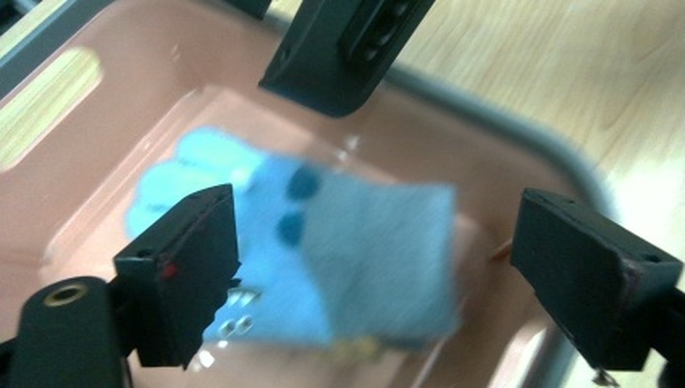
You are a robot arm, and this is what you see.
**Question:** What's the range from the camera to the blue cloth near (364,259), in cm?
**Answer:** approx. 13.0 cm

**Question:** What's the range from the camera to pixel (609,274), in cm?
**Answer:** approx. 6.4 cm

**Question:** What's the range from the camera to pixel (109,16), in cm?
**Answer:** approx. 19.4 cm

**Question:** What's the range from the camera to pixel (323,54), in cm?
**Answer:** approx. 7.5 cm

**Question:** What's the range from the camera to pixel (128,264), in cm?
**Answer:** approx. 6.2 cm

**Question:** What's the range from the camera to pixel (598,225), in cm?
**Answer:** approx. 7.3 cm

